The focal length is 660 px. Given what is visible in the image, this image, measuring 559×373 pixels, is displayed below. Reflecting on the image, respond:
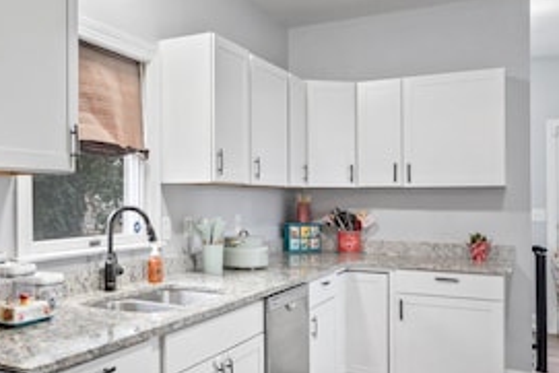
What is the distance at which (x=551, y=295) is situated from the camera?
6.86 m

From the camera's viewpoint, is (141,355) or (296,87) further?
(296,87)

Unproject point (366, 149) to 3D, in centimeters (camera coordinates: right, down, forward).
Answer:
(56, -25, 479)

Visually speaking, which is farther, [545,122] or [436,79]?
[545,122]

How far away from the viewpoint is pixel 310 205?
519cm

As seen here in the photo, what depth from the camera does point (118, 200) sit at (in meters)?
3.09

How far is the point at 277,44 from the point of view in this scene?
16.5 ft

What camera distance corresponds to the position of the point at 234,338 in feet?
8.59

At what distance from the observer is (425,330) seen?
13.8 feet

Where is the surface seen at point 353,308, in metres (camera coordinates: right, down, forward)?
(0.43, 0.77, 4.36)

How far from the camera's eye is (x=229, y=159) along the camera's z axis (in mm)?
3517

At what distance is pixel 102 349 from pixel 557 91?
6.28 m

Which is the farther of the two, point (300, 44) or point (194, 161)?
point (300, 44)

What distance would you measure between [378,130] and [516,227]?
107 centimetres

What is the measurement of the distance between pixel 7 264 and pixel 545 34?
524 cm

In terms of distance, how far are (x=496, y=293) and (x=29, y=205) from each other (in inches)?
110

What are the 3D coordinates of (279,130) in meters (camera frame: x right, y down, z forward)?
(-0.03, -0.35, 4.25)

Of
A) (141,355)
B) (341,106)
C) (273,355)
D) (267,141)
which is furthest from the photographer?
(341,106)

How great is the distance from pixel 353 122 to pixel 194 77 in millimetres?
1737

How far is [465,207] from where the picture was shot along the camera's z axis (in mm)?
4858

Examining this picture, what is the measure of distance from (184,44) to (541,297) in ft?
10.1

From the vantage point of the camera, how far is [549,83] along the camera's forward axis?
23.1ft

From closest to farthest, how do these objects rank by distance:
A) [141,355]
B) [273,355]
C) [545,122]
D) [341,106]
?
[141,355]
[273,355]
[341,106]
[545,122]
